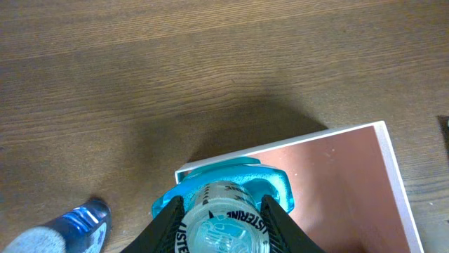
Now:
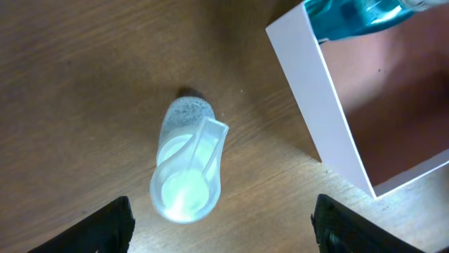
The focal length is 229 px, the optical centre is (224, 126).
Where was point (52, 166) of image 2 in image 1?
out of view
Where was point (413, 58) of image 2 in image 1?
[333, 222]
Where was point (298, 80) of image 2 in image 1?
hidden
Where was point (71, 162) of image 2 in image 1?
out of view
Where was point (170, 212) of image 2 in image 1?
out of view
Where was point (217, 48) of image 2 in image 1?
[136, 168]
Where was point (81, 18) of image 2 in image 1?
[29, 115]
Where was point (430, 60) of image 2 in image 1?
[351, 229]
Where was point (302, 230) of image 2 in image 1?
out of view
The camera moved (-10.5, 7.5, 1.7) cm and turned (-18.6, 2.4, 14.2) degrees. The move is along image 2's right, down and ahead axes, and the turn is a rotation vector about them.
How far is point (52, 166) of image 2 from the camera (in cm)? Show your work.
Same point in image 1: out of view, so can't triangulate
Estimated depth ≈ 26.6 cm
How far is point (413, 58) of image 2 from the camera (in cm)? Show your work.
Same point in image 1: (333, 222)
Lens distortion: small
Corrected for the turn = (333, 222) rotated by (18.6, -2.4, -14.2) degrees = (325, 117)
Parallax in x = 325 - 413 = -88 px
Pixels from centre = 325 - 224 = 101 px
Depth = (focal length * move right - pixels from centre * move ahead) / parallax = (229 * (-10.5) - 101 * 1.7) / (-88) = (-2404.5 - 171.7) / (-88) = -2576.2 / (-88) = 29.3 cm
